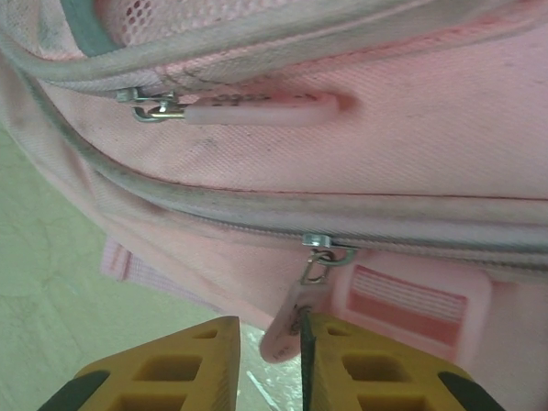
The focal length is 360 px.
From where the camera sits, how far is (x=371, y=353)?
0.072 meters

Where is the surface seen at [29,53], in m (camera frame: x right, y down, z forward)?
(-0.069, -0.043, 0.100)

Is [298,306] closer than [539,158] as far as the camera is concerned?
No

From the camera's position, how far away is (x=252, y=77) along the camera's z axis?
0.082 m

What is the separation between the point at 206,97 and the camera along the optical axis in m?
0.090

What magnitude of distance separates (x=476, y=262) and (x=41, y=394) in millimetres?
236

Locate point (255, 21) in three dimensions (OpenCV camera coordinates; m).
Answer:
(-0.004, -0.036, 0.070)

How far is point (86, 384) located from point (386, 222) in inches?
2.68

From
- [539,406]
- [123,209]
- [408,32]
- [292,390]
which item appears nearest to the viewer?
[408,32]

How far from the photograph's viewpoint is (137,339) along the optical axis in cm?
17.8

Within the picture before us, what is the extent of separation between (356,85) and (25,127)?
12.4 centimetres

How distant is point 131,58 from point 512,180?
0.089m

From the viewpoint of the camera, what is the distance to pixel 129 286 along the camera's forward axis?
178mm

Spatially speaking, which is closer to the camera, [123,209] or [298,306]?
[298,306]

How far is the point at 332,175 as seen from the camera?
0.089 metres

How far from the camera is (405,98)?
0.079 m

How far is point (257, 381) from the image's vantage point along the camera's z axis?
15.5cm

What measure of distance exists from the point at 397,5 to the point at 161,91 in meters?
0.057

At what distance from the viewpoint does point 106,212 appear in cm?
12.4

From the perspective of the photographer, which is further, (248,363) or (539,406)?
(248,363)

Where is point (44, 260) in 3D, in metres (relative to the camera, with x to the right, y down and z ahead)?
(-0.128, 0.030, 0.200)

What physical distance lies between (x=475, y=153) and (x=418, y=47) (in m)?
0.026

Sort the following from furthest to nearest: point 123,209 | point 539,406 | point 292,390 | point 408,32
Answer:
point 292,390, point 123,209, point 539,406, point 408,32
